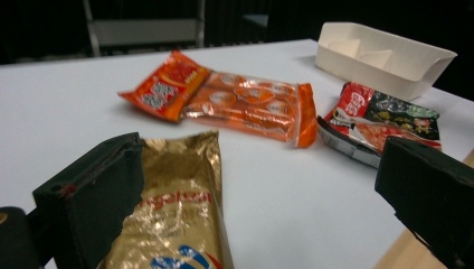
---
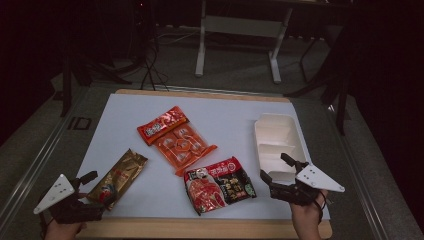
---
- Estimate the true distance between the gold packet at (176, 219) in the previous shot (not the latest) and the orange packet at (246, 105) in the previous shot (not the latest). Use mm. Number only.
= 185
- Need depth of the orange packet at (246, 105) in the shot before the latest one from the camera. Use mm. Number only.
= 327
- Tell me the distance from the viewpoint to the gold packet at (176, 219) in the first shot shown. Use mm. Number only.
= 186
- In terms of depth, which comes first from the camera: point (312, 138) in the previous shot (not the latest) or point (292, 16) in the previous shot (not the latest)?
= point (312, 138) in the previous shot (not the latest)
